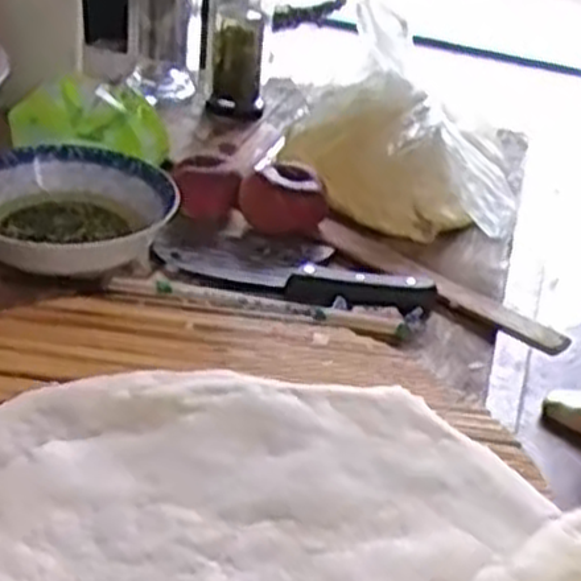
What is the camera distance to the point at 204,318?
0.755 metres

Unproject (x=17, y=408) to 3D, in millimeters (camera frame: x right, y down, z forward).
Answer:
(-170, 74, 626)

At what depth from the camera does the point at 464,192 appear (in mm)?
915

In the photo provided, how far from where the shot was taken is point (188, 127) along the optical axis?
1.213 metres

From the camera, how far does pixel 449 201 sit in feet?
3.041

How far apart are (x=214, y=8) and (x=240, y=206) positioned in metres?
0.324

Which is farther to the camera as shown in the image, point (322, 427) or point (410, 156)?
point (410, 156)

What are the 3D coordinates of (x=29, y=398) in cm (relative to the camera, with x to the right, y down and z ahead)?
(-16.6, 6.9, 63.9)

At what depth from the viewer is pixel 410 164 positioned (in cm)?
93.3

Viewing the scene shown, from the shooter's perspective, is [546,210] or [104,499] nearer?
[104,499]

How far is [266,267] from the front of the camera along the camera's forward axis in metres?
0.839

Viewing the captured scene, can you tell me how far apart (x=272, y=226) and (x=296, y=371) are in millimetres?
236

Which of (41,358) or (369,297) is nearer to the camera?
(41,358)

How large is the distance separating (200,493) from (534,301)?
1461 mm

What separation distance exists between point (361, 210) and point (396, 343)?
207 mm

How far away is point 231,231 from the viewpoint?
2.970 ft

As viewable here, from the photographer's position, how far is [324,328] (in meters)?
0.752

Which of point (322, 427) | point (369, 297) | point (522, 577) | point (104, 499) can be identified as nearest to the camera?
point (522, 577)

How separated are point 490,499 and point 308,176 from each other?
0.415 meters

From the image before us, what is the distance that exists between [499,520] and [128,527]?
0.666 ft

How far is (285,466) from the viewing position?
0.590 metres

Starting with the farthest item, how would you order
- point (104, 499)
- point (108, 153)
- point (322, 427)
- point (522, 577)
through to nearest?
point (108, 153), point (322, 427), point (104, 499), point (522, 577)

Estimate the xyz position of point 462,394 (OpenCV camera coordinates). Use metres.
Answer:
(0.120, 0.072, 0.695)
